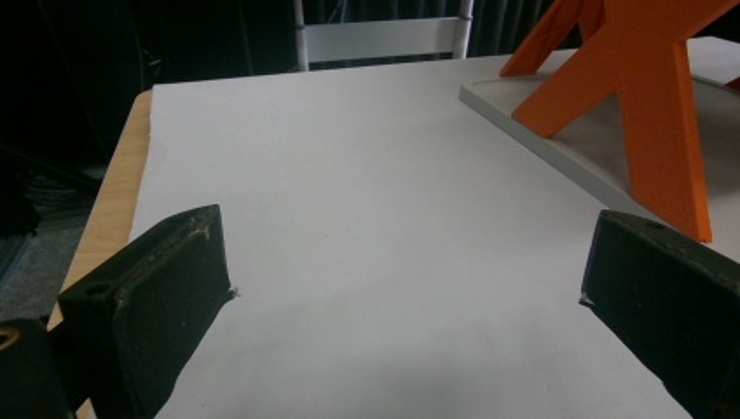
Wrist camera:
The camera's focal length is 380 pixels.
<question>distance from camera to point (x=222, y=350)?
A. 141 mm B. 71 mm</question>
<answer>A. 141 mm</answer>
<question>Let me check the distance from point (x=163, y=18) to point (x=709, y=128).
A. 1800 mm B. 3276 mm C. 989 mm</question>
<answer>A. 1800 mm</answer>
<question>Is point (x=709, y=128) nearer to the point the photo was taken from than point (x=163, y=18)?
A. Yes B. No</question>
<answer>A. Yes</answer>
